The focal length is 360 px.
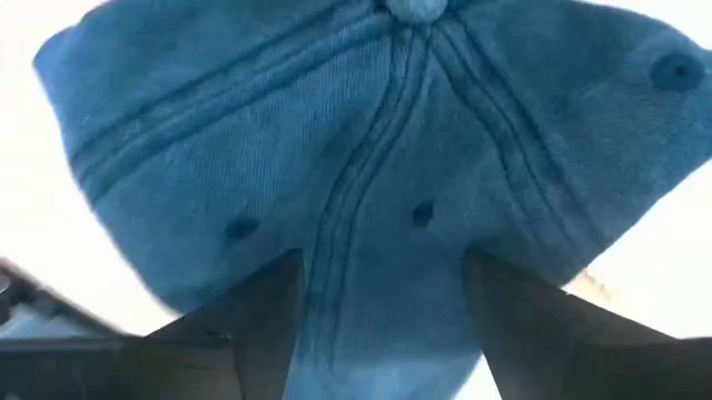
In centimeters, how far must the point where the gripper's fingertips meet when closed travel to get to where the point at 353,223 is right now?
1.7

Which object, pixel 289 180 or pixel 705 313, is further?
pixel 705 313

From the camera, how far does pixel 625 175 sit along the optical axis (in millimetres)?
91

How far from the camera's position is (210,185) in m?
0.107

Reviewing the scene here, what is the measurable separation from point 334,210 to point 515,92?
0.191ft

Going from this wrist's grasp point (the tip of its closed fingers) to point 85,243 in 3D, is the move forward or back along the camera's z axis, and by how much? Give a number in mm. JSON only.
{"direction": "forward", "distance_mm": 101}

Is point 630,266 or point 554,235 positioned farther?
point 630,266

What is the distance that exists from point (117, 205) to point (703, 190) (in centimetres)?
21.5

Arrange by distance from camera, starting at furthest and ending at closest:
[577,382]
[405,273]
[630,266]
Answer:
[630,266] → [405,273] → [577,382]

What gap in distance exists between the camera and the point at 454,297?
0.363 feet

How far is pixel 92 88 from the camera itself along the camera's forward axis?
10.3 cm

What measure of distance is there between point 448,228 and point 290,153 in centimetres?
5.0

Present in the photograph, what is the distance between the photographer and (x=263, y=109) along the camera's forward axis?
0.330 ft

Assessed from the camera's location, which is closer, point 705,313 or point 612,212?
point 612,212

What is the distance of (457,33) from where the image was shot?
9.2 centimetres

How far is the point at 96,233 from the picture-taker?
205 millimetres

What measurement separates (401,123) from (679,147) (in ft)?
0.219

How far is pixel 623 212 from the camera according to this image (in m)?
0.093

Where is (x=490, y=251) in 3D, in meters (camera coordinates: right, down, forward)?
(0.040, 0.014, 0.105)

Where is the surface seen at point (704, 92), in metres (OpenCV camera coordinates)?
(0.080, -0.025, 0.081)

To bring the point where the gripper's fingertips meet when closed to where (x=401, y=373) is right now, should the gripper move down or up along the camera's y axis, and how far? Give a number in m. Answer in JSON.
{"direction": "down", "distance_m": 0.042}

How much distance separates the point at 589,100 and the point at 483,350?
2.71 inches

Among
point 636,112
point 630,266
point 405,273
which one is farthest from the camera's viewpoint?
point 630,266

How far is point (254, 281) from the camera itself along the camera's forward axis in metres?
0.078

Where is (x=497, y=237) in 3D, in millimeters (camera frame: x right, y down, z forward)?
(41, 10, 102)

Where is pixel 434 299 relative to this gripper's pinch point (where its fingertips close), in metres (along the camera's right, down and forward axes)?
(0.015, 0.011, 0.002)
